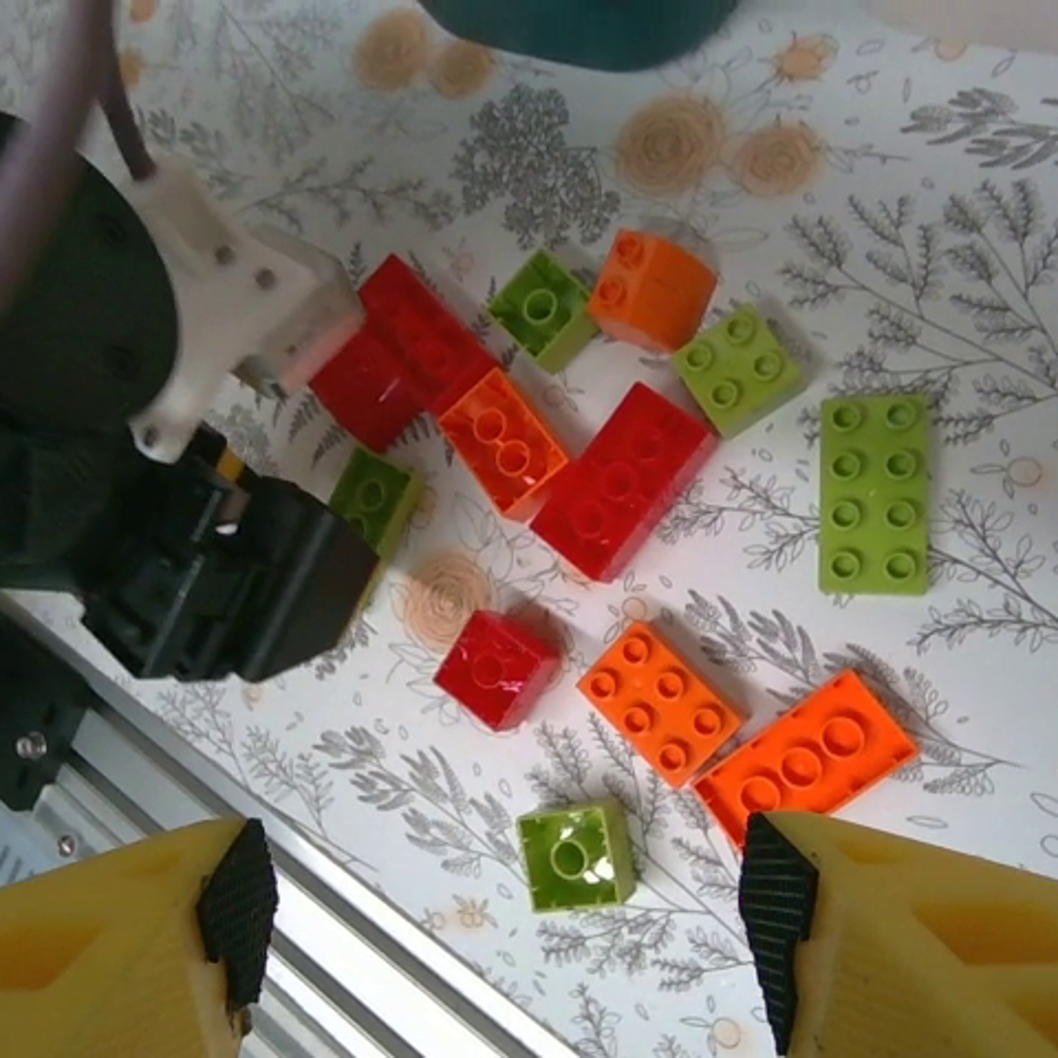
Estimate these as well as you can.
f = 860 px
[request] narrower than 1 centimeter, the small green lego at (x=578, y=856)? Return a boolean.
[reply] false
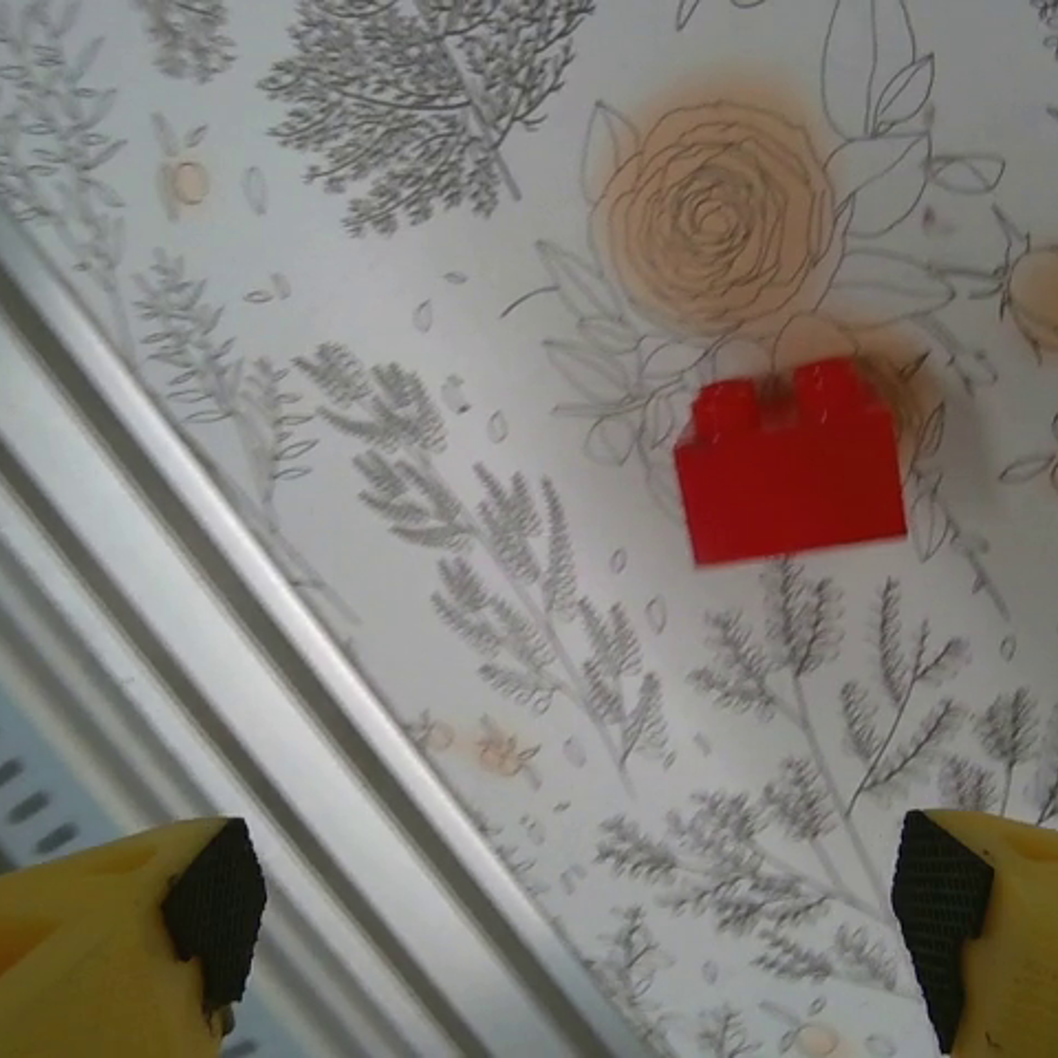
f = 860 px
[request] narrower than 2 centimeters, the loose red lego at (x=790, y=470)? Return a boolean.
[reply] false
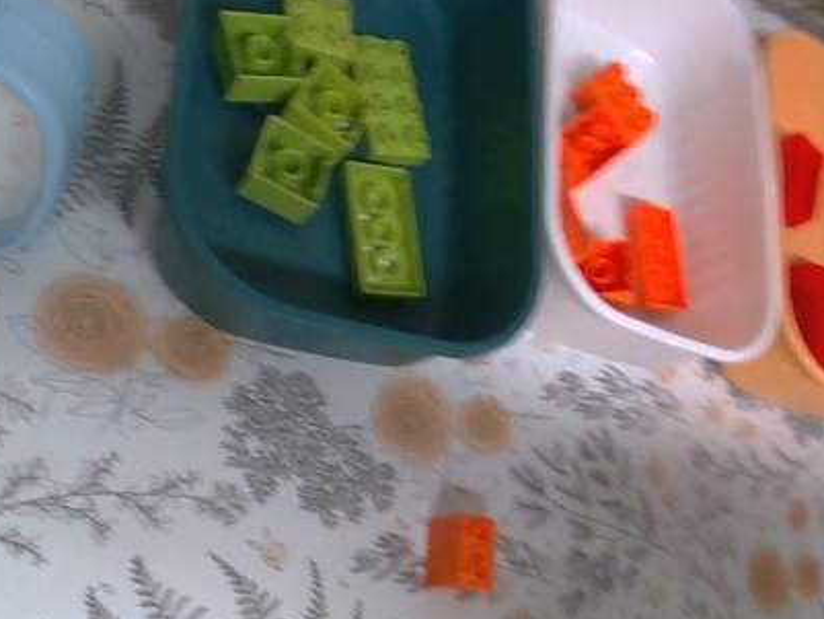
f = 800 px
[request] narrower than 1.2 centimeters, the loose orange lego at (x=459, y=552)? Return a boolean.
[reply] false
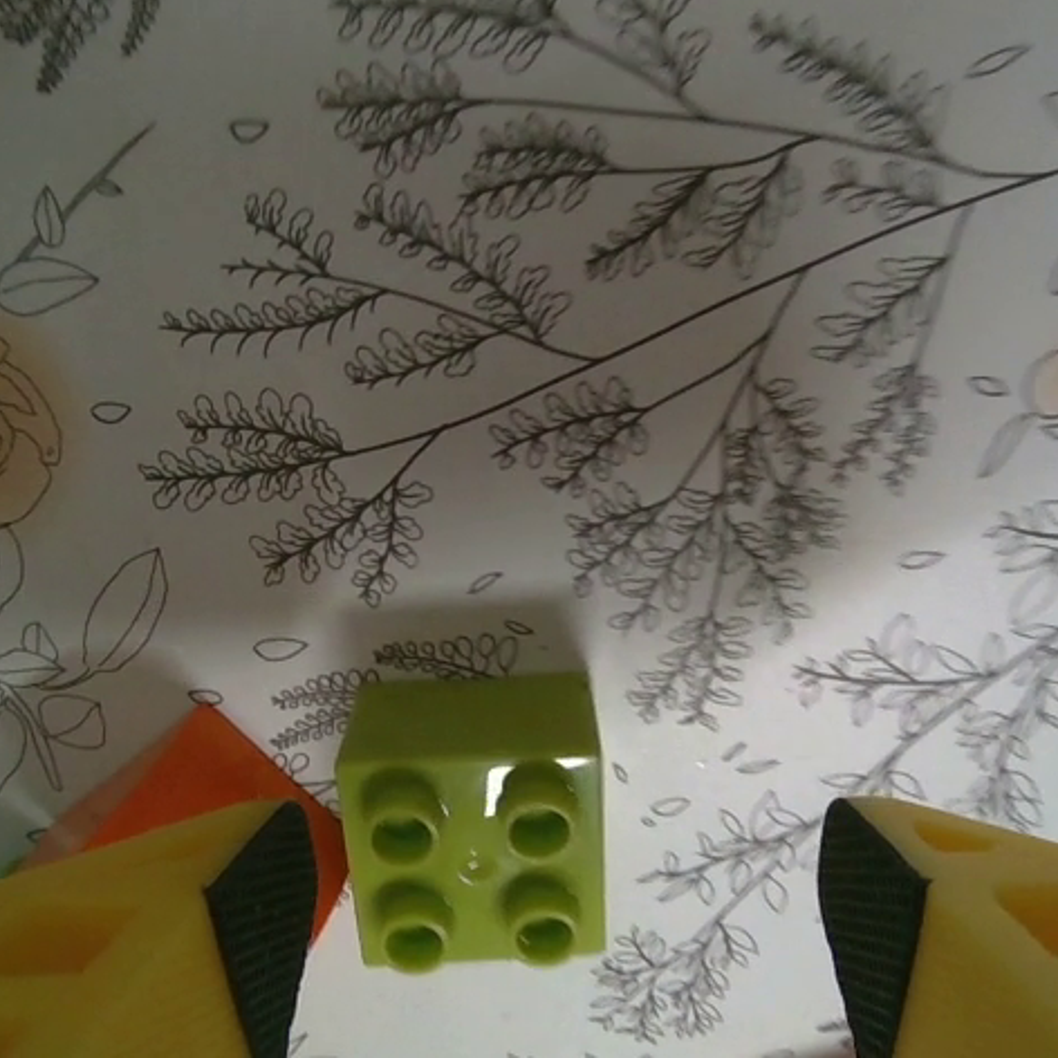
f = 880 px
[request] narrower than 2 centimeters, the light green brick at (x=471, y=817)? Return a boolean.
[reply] false
